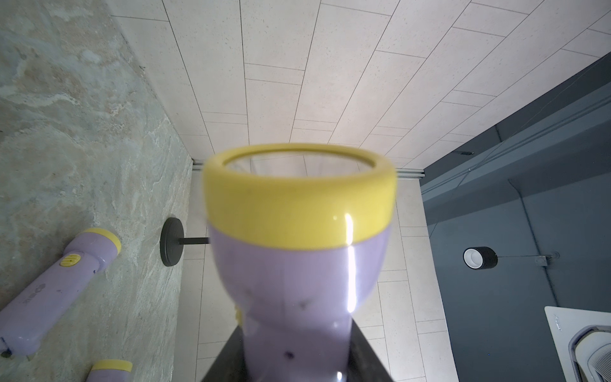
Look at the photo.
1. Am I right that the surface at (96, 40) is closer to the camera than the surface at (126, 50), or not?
yes
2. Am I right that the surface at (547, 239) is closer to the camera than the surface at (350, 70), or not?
no
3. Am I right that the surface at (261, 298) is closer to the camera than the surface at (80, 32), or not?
yes
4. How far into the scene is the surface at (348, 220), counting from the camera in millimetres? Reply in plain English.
Maybe 55 millimeters.
